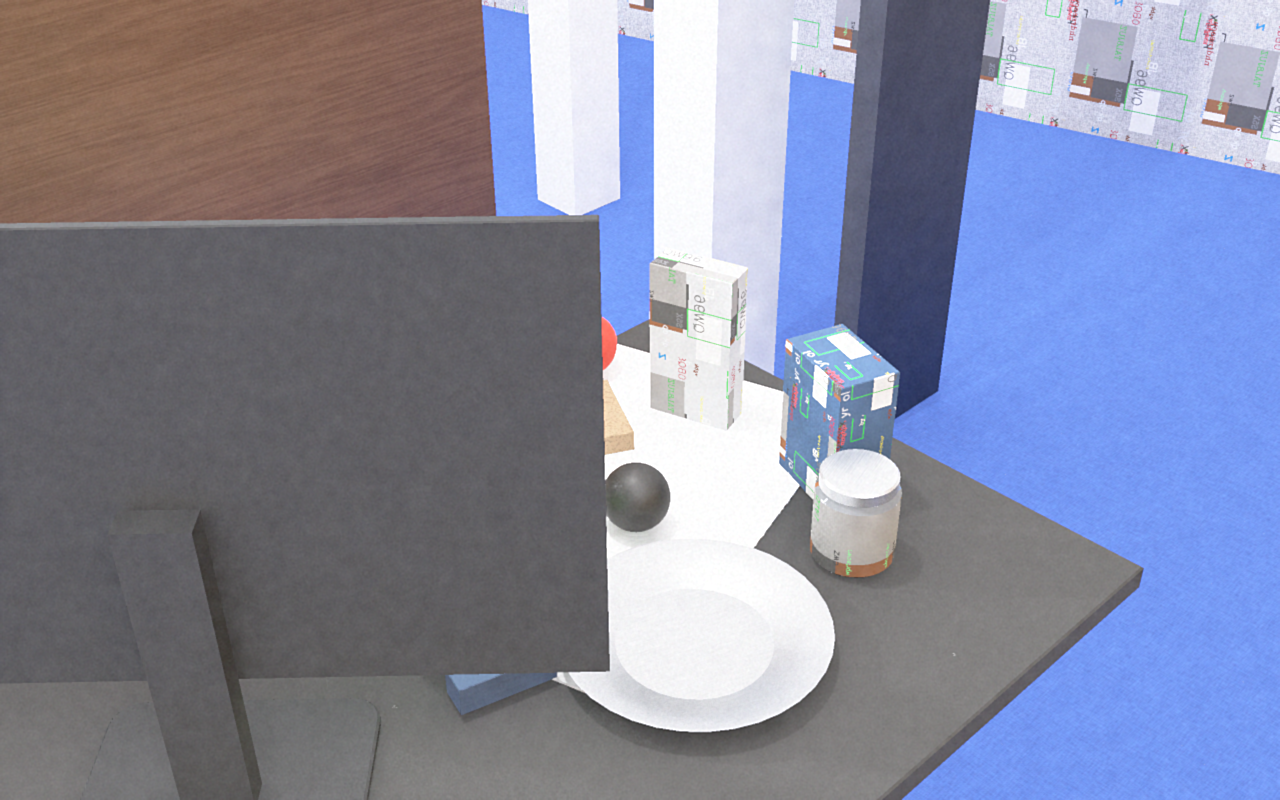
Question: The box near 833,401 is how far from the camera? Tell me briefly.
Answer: I'd say 4.4 ft.

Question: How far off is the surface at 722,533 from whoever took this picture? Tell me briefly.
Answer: Looks like 4.5 ft.

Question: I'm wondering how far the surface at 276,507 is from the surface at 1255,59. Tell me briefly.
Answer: Somewhere around 11.1 ft.

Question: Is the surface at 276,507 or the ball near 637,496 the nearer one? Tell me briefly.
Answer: It looks like the surface at 276,507 is nearer.

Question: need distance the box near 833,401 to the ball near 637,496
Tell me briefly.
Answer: 0.7 ft or so.

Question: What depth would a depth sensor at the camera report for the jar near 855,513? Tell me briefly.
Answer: It's roughly 4.2 ft from the lens.

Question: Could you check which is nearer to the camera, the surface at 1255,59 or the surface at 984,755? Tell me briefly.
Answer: The surface at 984,755 is closer.

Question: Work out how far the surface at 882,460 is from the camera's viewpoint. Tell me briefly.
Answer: Maybe 4.3 ft.

